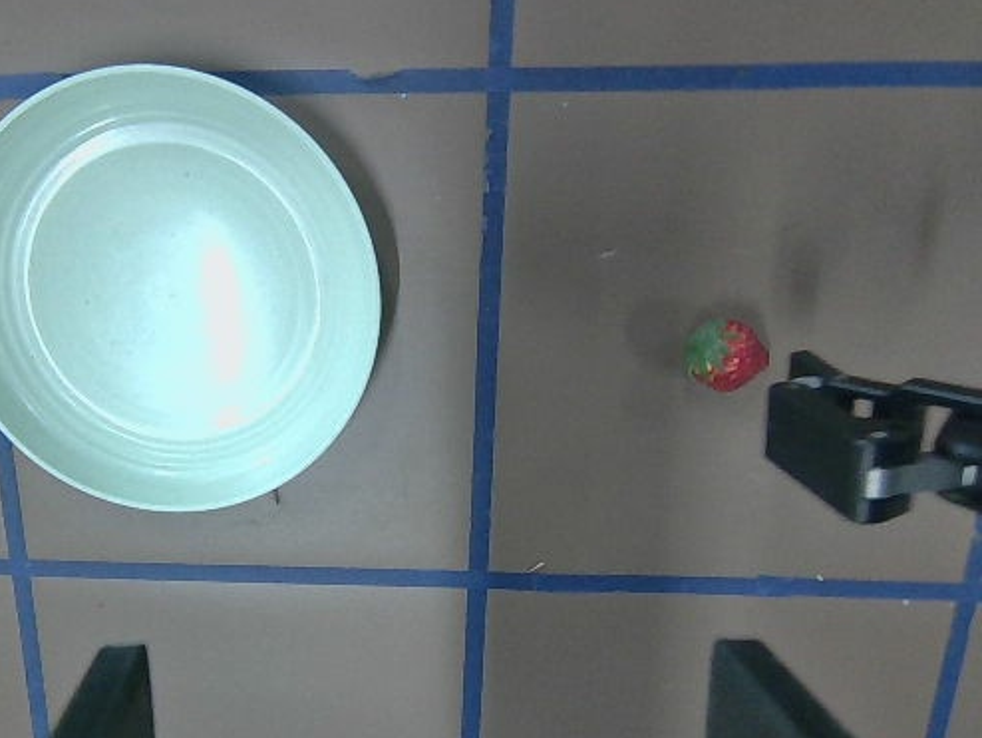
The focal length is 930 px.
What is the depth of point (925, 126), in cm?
38.7
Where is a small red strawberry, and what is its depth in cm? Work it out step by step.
Position in the image: (728, 357)
Endpoints: (692, 375), (753, 334)
Apparent size = √((753 - 692)² + (375 - 334)²) = 73 px
Real size ≈ 3.0 cm
Depth = focal length × real size / apparent size = 930 × 3.0 / 73 = 38.2 cm
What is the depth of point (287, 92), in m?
0.40
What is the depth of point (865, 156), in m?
0.39
